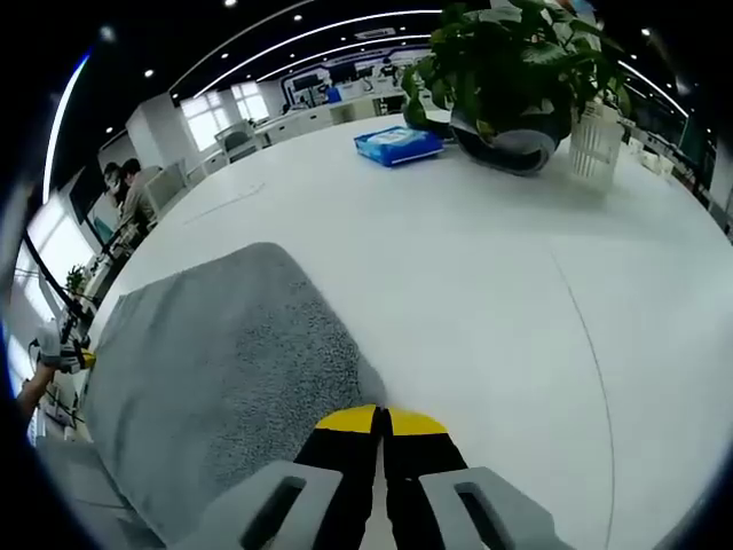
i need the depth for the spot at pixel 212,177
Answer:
roughly 90.5 cm
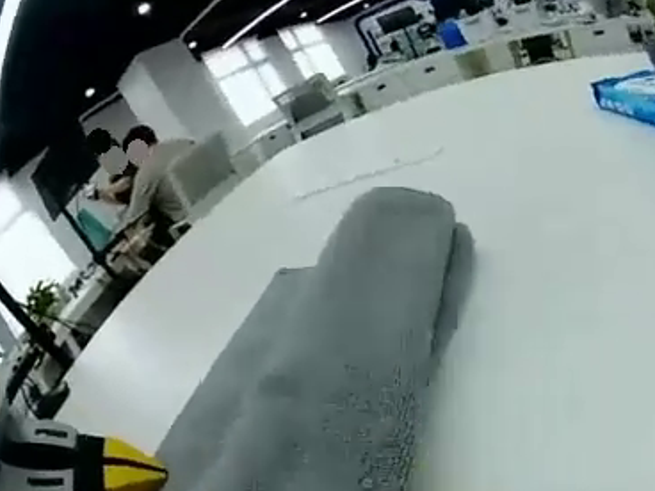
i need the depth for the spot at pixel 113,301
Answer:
roughly 181.2 cm
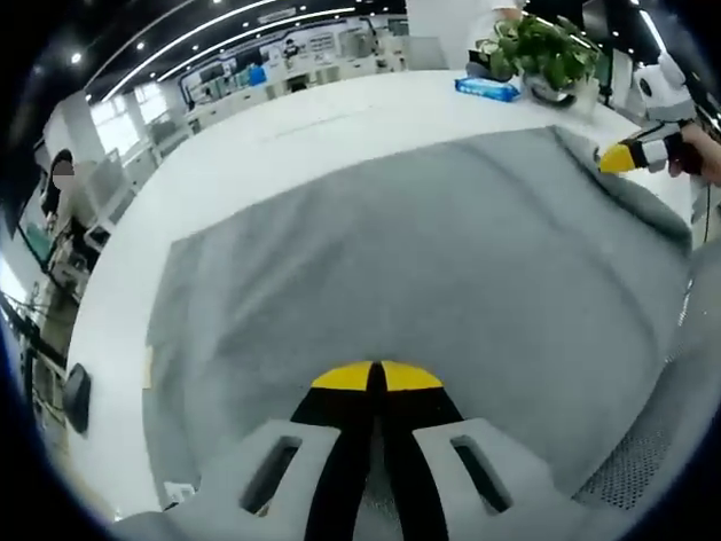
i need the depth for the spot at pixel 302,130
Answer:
roughly 39.5 cm
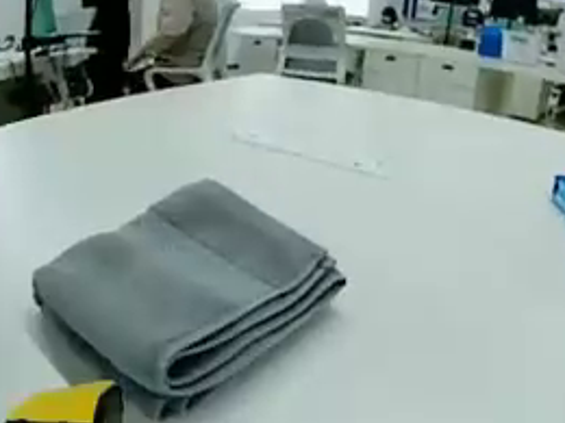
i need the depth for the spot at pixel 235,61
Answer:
roughly 325.7 cm
